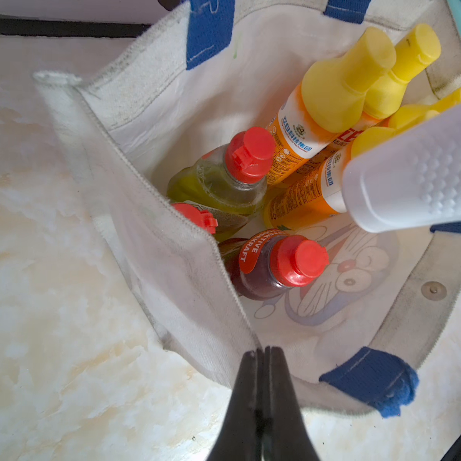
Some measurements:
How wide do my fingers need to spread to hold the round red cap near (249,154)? About 3.0 centimeters.
